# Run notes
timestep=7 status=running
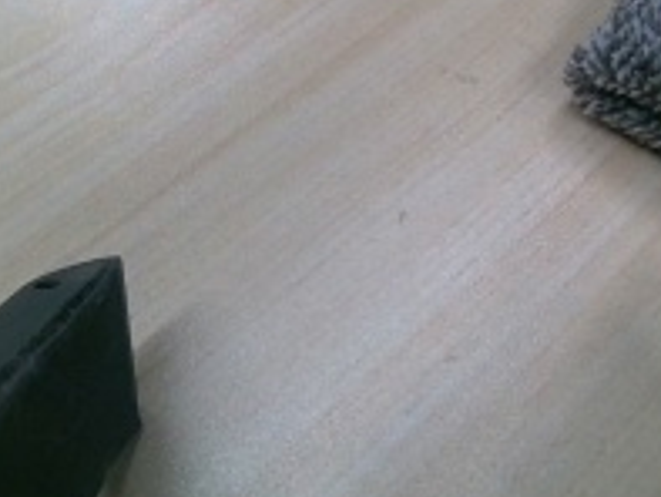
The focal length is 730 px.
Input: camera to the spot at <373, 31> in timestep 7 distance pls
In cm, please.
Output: roughly 14.0 cm
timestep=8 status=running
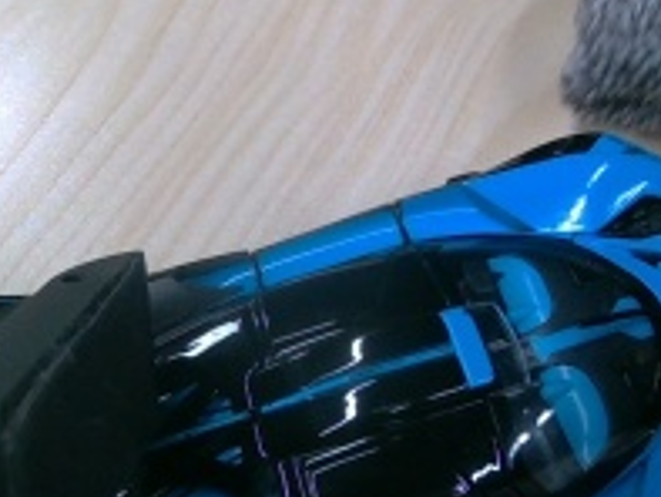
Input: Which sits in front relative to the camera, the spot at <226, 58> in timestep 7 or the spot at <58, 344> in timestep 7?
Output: the spot at <58, 344> in timestep 7
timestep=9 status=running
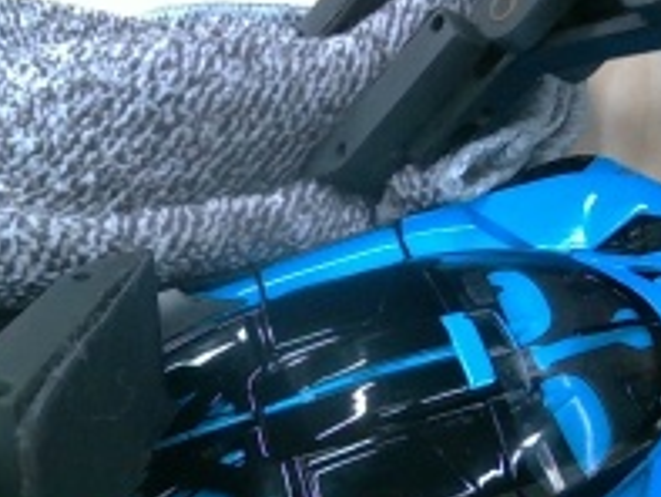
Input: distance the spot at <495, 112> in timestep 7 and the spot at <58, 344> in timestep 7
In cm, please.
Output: roughly 8.7 cm
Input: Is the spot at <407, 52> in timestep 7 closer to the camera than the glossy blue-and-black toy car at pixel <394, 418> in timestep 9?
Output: no
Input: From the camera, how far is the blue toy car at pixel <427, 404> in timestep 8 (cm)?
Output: roughly 9.3 cm
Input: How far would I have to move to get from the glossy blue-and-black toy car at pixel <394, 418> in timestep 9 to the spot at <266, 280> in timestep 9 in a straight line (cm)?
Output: roughly 3.6 cm
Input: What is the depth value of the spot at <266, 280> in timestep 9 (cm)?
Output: roughly 12.0 cm
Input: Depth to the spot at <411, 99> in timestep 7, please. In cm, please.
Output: roughly 13.2 cm
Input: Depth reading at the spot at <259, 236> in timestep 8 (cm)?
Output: roughly 14.9 cm
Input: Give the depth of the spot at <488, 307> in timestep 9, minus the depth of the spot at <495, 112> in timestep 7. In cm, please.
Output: -2.2 cm
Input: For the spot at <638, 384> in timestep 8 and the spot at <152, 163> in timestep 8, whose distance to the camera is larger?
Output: the spot at <152, 163> in timestep 8
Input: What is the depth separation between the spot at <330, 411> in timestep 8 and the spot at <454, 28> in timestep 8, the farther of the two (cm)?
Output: roughly 7.8 cm
